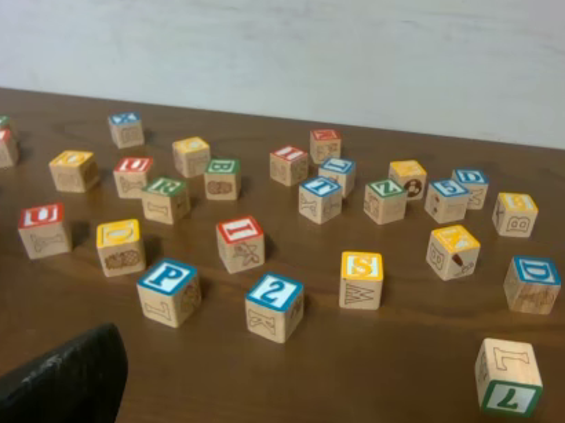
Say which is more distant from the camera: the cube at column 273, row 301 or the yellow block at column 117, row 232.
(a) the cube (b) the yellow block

b

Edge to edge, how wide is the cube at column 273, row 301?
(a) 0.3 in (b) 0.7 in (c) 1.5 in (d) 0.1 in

c

